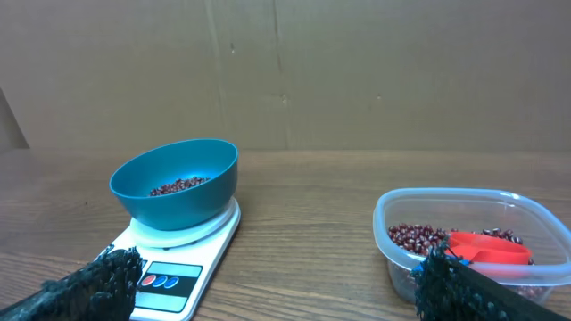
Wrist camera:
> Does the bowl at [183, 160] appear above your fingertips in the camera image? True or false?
true
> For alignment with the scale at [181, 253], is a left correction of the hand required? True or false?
true
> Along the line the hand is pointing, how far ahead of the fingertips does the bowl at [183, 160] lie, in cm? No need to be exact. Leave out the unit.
35
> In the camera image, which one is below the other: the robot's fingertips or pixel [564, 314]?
pixel [564, 314]
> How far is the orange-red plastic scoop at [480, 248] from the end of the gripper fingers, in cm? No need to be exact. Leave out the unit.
23
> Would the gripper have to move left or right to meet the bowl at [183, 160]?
left
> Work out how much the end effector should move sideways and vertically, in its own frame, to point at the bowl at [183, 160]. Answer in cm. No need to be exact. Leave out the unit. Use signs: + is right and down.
(-16, 12)
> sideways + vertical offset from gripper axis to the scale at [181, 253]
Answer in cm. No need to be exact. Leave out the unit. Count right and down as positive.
(-12, 17)
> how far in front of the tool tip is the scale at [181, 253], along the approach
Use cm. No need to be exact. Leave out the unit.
19
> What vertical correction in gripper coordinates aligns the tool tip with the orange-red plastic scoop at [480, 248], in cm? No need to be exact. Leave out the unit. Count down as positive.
10
